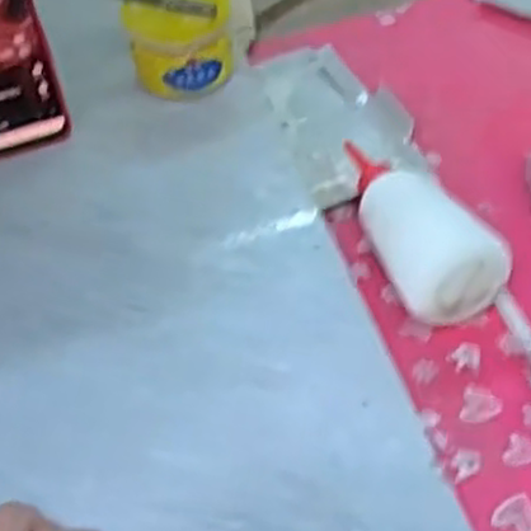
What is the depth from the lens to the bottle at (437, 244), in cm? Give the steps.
Edges: (348, 141), (450, 324)
Actual span across the line of sight ≈ 13.4 cm
Span in the image = √((450 − 348)² + (324 − 141)²) = 210 px
Focal length ≈ 940 px
Depth = focal length × actual span ÷ span in the image = 940 × 13.4 ÷ 210 = 60.0 cm
